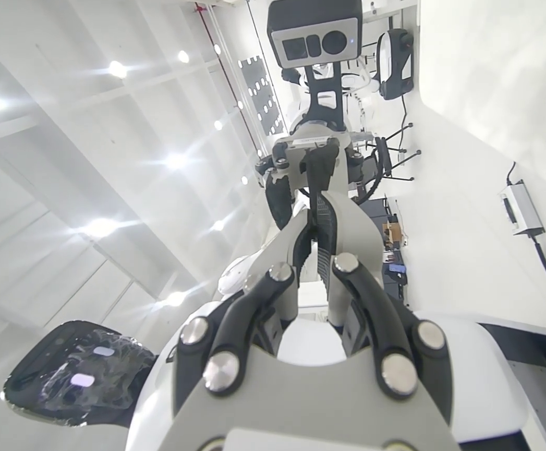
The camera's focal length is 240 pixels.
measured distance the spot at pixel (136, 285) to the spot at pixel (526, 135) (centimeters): 531
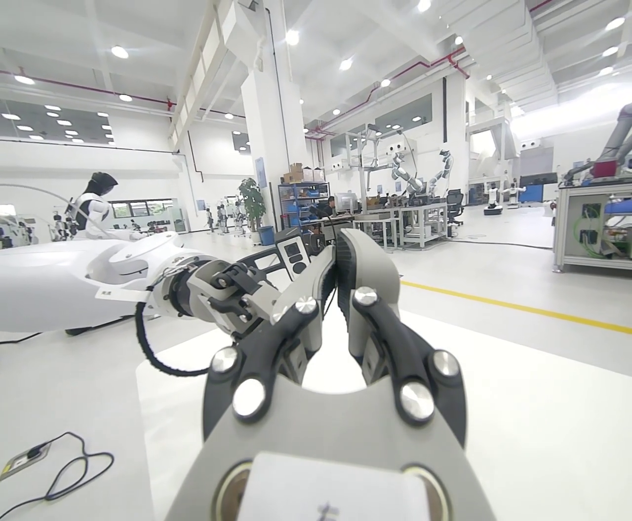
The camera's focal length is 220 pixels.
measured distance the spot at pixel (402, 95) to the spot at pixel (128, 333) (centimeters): 813
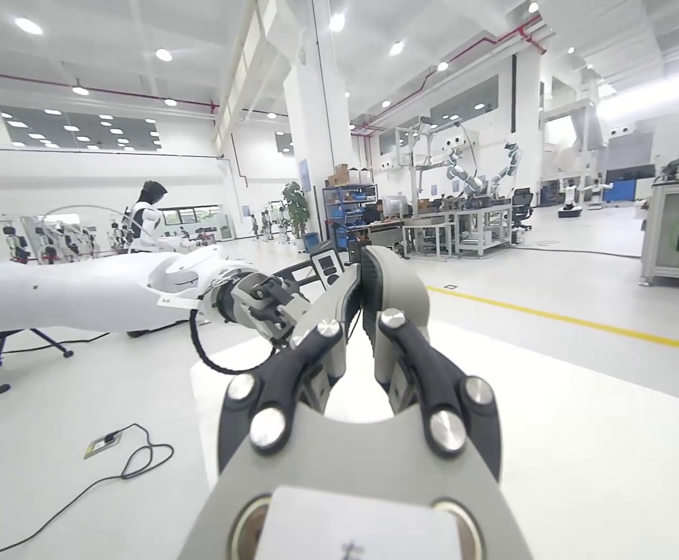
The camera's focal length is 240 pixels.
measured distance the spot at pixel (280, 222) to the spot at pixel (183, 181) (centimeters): 300
